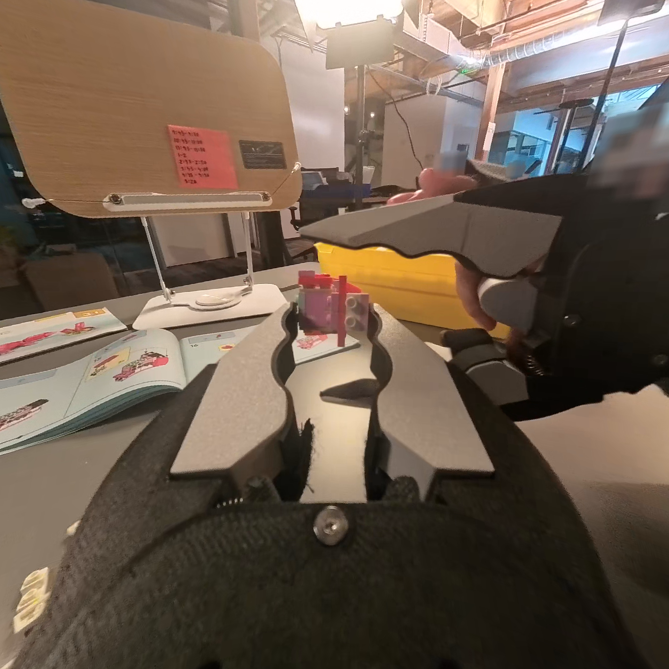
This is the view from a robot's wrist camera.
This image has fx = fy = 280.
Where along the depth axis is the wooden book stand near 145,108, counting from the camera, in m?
0.364 m.
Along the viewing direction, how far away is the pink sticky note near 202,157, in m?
0.401 m.
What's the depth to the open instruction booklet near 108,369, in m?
0.274 m.
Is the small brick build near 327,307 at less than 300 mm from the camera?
Yes.
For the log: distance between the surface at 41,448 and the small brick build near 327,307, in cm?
25.6 cm.
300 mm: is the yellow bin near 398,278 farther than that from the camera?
Yes.
